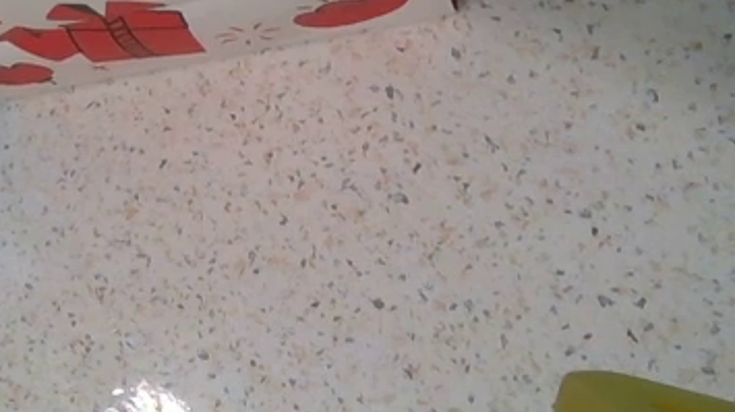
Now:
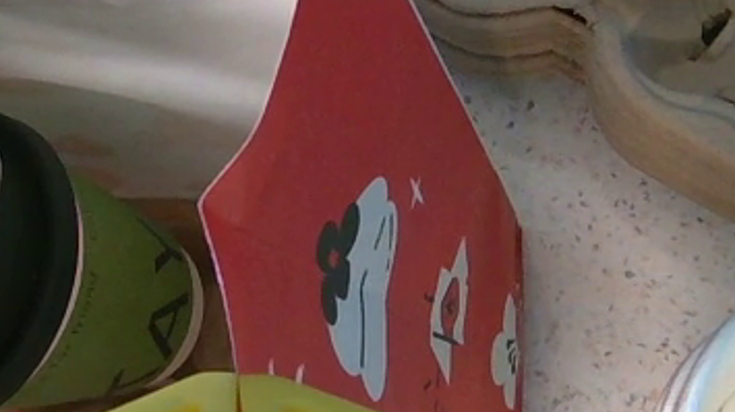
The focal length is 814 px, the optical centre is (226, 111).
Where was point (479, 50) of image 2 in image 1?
out of view
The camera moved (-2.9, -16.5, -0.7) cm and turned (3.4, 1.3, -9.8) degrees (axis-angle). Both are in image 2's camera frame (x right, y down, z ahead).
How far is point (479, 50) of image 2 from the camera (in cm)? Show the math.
Match in image 1: out of view, so can't triangulate
Depth: about 29.6 cm
